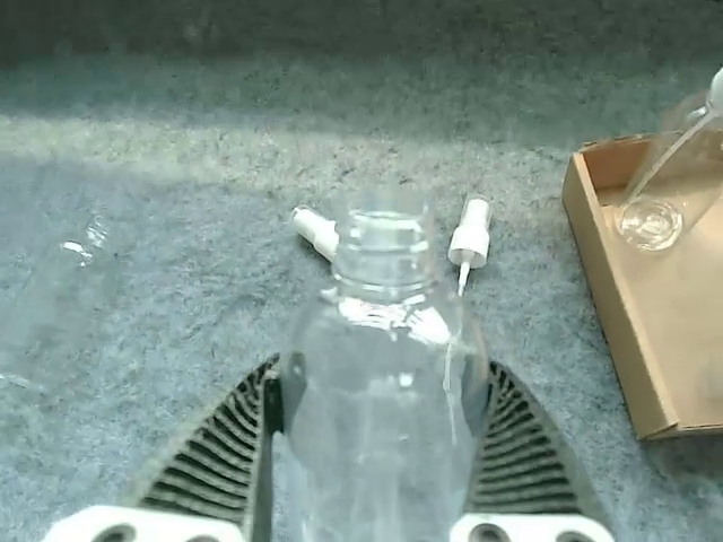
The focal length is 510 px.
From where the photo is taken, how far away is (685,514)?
23.9cm

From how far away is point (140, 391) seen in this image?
0.989ft

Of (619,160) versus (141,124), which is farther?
(141,124)

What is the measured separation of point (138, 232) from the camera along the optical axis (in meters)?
0.351

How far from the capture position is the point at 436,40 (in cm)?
38.8

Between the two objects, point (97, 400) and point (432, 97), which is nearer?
point (97, 400)

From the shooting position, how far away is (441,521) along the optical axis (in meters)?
0.125

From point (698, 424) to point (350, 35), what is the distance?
0.349m

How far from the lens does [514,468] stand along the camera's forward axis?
0.093 m

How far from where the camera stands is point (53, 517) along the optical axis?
0.904ft

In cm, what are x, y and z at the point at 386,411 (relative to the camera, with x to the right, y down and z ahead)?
(0.3, 3.2, 11.7)

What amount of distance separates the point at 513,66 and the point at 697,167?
17.5cm

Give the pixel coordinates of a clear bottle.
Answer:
(384, 306)

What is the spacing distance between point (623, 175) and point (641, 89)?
83 millimetres

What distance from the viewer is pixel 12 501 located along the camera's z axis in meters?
0.282

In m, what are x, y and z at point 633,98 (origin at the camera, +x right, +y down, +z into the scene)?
(0.174, -0.116, 0.344)

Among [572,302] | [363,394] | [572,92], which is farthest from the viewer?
[572,92]

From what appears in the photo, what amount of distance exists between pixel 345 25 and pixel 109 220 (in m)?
0.234
